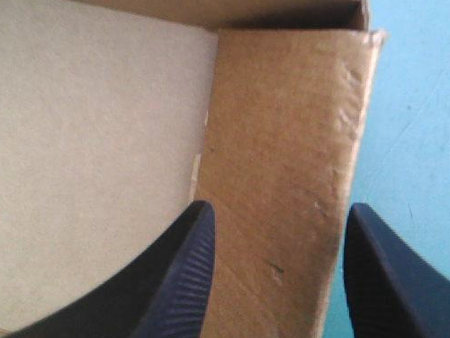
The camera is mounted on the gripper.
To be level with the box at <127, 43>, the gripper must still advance 5.0 inches.
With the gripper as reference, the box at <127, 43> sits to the left.
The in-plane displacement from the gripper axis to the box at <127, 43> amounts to 3.1 inches left and 1.1 inches up.
